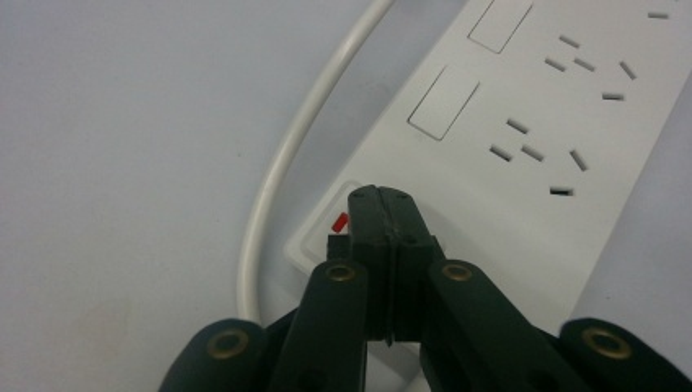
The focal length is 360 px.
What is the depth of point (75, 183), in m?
0.150
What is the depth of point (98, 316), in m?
0.134
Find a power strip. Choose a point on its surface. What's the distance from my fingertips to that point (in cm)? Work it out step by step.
Where the fingertips would meet: pixel (373, 216), depth ≈ 11.2 cm
Power strip: pixel (513, 136), depth ≈ 12.4 cm
Forward = object depth - fingertip depth = 12.4 - 11.2 = 1.2 cm
Right of the fingertips ≈ 5.0 cm
Down from the fingertips ≈ -2.7 cm
Distance = √(forward² + right² + down²) = √(1.2² + 5.0² + (-2.7)²) = 5.8 cm
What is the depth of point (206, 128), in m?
0.156
